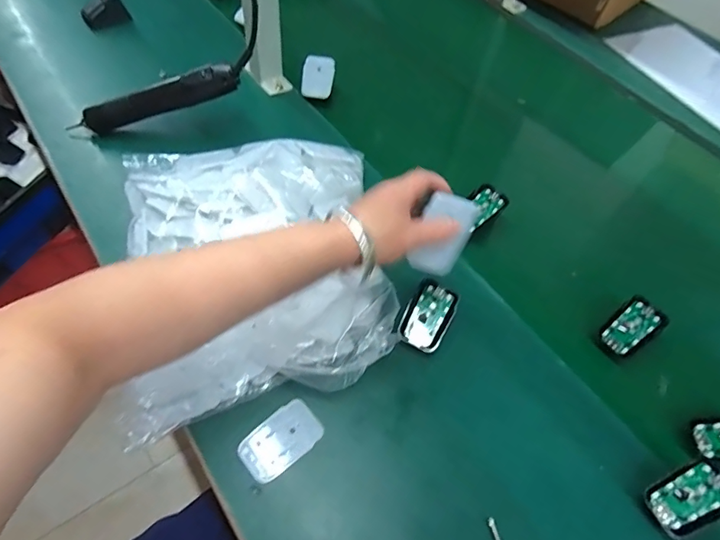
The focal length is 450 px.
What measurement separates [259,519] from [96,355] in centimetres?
20.4

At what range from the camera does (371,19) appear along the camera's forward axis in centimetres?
124.5

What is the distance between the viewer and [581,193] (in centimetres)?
120.1

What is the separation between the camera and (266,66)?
0.664 metres

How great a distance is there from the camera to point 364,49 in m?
1.285

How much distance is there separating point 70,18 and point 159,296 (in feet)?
2.437

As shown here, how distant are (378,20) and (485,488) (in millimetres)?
1211

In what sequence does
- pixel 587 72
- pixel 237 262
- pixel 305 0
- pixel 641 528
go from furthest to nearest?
1. pixel 305 0
2. pixel 587 72
3. pixel 641 528
4. pixel 237 262

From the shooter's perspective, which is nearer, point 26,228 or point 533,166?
point 26,228

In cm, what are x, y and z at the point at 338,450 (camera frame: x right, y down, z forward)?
(-2.0, 16.3, 40.5)

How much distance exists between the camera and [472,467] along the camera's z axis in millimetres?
422

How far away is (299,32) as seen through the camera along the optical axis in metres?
1.788

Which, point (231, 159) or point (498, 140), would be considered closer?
point (231, 159)

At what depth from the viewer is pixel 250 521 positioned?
1.213ft

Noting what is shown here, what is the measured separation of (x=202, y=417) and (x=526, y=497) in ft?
1.001

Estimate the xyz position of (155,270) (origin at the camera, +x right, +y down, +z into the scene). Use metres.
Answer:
(-0.129, 0.000, 0.282)

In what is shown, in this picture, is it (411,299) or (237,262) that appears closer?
(237,262)

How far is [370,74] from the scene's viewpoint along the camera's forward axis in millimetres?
1292

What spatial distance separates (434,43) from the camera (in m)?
1.135

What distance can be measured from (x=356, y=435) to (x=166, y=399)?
0.172 metres

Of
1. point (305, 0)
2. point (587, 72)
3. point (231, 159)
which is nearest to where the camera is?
point (231, 159)

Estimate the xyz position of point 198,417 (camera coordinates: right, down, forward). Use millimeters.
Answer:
(-144, 132, 400)

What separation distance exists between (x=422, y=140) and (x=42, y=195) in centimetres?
89.1
